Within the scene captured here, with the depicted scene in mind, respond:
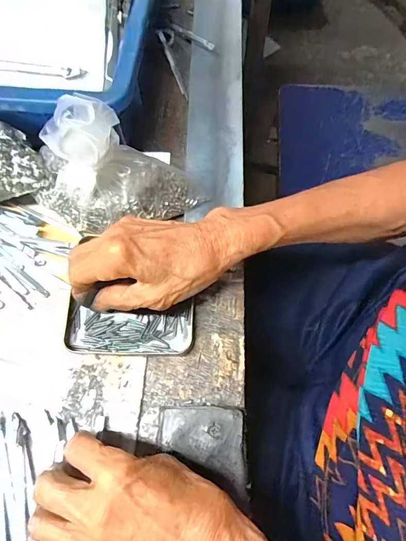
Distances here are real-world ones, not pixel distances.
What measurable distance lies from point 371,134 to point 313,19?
63.2 centimetres

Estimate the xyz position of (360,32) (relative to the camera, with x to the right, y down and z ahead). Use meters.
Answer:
(0.563, -0.850, 1.373)

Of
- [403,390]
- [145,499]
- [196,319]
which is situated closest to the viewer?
[145,499]

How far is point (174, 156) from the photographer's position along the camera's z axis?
1.194 ft

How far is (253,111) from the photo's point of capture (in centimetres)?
132.0

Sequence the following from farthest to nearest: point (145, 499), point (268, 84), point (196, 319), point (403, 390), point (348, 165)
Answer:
1. point (268, 84)
2. point (348, 165)
3. point (196, 319)
4. point (403, 390)
5. point (145, 499)

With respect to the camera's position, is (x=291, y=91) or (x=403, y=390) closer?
(x=403, y=390)

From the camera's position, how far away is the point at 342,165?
101.9cm

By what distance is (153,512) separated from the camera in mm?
192

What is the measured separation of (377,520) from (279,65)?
55.82 inches

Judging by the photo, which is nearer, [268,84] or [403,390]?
[403,390]

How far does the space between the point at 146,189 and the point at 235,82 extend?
0.17m

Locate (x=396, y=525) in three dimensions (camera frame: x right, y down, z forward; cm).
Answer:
(11.7, 15.4, 23.2)

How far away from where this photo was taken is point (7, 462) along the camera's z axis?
265 millimetres

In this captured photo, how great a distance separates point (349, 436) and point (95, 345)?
0.20 metres

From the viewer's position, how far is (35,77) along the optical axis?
301 millimetres

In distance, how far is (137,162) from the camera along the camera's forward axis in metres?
0.30

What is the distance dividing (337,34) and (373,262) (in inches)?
52.13

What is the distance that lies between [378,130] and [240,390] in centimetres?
99.8

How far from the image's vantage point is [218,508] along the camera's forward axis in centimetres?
20.1

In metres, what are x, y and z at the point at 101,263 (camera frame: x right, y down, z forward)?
(-0.065, -0.004, 0.247)

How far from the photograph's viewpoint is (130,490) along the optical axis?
0.19 meters

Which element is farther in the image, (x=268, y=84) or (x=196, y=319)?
(x=268, y=84)
